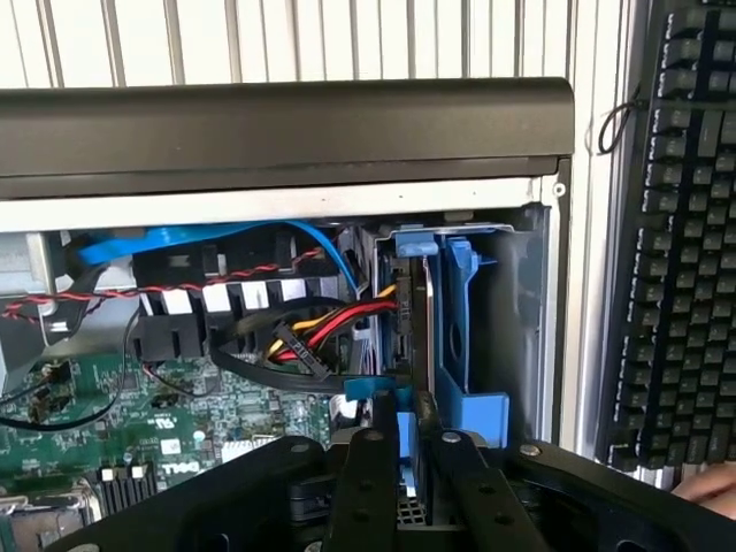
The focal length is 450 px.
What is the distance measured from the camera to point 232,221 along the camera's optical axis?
0.540ft

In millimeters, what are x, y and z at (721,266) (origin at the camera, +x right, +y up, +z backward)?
(271, 11, -342)

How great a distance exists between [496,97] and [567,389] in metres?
0.306

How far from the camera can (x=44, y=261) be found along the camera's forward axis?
16.6 centimetres

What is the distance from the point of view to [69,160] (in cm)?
15.3

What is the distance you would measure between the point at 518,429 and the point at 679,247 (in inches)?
8.88

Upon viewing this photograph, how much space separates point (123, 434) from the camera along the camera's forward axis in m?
0.332

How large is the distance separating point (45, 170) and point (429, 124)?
0.134 m

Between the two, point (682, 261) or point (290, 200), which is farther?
point (682, 261)

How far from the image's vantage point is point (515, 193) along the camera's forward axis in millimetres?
172

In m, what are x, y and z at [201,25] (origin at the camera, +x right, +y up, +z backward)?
(-0.114, 0.175, -0.307)

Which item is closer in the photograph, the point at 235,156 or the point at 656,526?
the point at 656,526

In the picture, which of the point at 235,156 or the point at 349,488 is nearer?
the point at 349,488

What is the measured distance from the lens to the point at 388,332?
0.204 metres

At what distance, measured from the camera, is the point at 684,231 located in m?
0.330

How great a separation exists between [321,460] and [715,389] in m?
0.402

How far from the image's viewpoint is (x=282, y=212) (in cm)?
16.5

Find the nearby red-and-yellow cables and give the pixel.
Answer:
(334, 320)

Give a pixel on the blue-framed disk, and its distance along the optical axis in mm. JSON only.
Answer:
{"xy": [418, 346], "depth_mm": 200}
